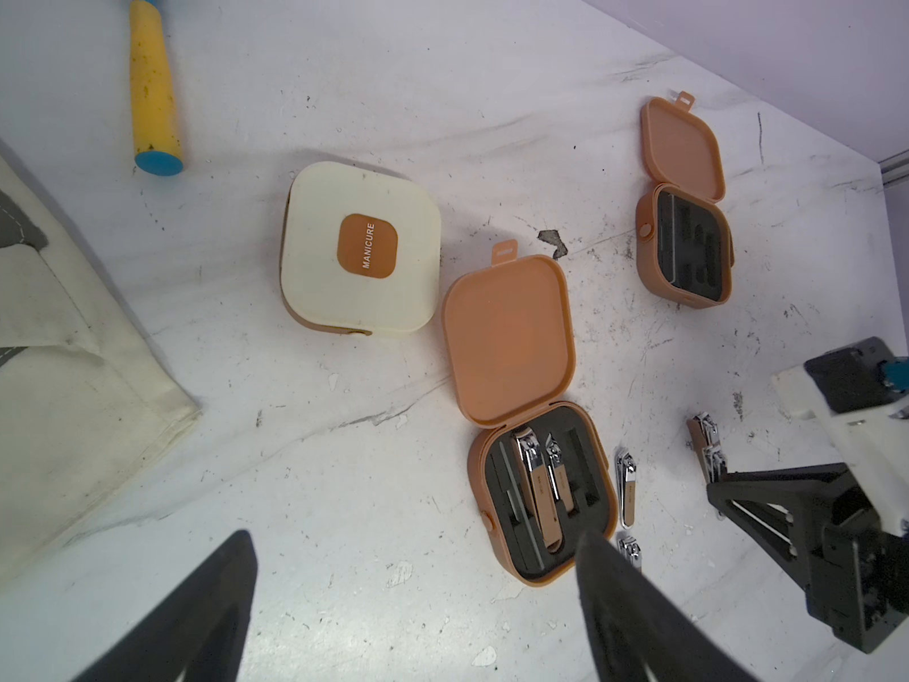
To line up with the small clipper at (625, 462), the gripper should sidestep right.
The move from the small clipper at (625, 462) to the slim bronze clipper at (538, 495) in camera left/right, up/down and forward/back is 8.7 cm left, 1.0 cm down and 4.3 cm back.
